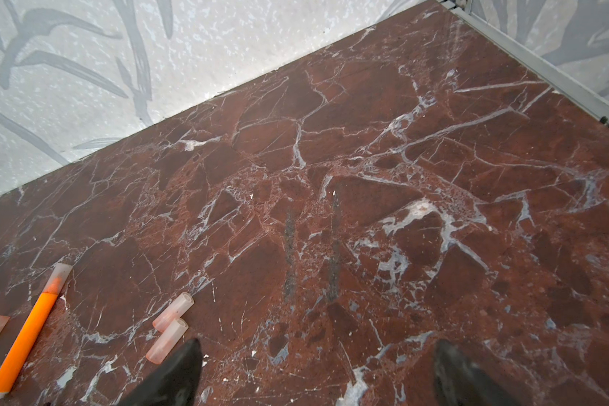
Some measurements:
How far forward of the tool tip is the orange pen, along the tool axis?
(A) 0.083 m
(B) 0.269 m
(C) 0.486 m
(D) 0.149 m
D
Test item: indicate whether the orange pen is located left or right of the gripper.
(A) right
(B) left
B
